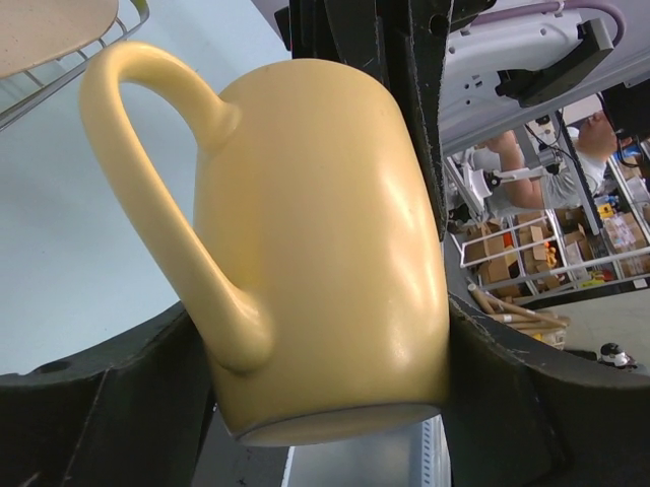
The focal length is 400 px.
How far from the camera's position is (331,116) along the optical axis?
105mm

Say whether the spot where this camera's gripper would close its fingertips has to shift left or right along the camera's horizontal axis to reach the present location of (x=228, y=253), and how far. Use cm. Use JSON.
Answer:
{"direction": "left", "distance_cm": 2.3}

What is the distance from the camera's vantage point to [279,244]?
0.300 feet

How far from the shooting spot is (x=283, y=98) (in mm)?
109

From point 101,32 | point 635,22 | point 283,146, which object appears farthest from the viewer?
point 635,22

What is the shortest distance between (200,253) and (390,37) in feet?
0.424

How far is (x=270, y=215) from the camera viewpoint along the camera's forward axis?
0.310ft

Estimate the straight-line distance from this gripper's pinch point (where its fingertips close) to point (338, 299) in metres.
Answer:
0.063

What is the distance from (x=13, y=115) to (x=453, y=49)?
1.231ft

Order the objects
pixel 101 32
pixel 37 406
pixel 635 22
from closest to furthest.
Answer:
pixel 37 406
pixel 101 32
pixel 635 22

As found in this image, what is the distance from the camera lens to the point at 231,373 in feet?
0.294

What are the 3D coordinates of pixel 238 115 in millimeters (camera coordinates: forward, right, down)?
(111, -25, -37)

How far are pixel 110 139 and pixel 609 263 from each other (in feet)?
16.029

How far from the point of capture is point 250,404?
0.088 m

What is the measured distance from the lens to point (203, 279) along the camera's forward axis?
0.262ft

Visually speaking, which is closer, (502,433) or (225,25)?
(502,433)

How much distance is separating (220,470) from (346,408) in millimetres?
379

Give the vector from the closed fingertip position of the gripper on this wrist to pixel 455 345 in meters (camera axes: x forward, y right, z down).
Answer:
(-0.040, 0.037, 0.010)

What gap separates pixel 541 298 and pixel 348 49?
484.8cm

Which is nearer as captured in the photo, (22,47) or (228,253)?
(228,253)

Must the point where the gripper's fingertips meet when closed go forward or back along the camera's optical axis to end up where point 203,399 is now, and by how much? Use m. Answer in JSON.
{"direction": "back", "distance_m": 0.031}

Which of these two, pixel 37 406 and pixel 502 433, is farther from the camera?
pixel 502 433

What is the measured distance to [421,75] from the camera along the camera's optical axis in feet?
0.493

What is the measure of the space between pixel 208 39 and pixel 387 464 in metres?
0.701

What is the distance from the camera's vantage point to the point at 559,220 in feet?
14.233

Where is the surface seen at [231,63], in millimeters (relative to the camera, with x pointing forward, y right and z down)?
(606, -150, -282)

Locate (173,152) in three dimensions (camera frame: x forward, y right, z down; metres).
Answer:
(0.467, -0.184, -0.111)
